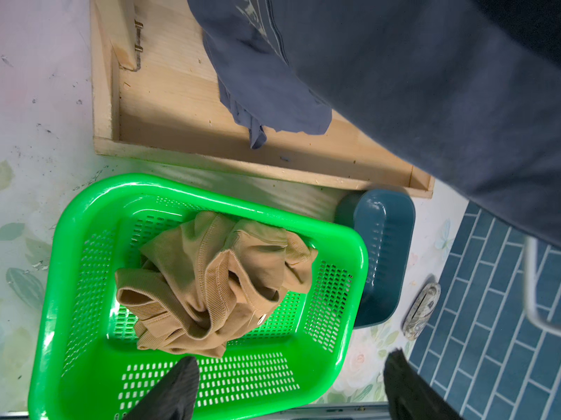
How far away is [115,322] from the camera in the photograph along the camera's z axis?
30.8cm

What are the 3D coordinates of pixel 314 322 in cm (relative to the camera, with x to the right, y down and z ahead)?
(6.2, 19.4, 41.8)

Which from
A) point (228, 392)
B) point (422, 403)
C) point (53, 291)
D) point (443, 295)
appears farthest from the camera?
point (443, 295)

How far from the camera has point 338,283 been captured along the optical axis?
390 mm

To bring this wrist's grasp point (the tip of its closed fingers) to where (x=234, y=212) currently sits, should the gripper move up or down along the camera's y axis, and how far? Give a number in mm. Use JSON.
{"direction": "up", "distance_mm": 52}

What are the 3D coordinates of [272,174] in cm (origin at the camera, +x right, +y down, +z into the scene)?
(-1.1, -4.5, 33.4)

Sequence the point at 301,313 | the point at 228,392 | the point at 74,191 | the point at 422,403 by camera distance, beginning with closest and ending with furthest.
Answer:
the point at 422,403
the point at 74,191
the point at 228,392
the point at 301,313

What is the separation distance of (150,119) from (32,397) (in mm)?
281

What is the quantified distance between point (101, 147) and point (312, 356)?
1.337 feet

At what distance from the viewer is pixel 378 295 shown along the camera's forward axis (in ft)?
1.607

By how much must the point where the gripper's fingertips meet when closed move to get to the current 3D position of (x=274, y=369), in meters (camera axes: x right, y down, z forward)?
(-0.014, 0.193, 0.287)

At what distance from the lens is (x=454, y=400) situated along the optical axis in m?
0.579

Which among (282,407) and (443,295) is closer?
(282,407)

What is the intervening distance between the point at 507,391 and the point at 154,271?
31.42 inches

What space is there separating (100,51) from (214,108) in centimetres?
12.2

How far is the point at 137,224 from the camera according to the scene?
30.6 cm

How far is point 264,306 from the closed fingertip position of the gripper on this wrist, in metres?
0.203

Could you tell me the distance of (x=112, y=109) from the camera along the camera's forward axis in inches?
9.82

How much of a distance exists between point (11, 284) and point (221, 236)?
23.3 cm

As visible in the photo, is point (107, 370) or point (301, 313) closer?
point (107, 370)

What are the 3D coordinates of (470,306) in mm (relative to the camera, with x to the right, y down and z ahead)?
(535, 255, 625)

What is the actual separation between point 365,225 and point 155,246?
0.373 meters

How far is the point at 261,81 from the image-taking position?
0.286m

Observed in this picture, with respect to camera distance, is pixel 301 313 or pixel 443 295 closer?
pixel 301 313

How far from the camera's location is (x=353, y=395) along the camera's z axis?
0.554m

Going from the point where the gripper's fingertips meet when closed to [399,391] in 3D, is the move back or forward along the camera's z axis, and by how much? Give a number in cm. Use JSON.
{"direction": "back", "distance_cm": 1.7}

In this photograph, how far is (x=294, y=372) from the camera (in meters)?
0.384
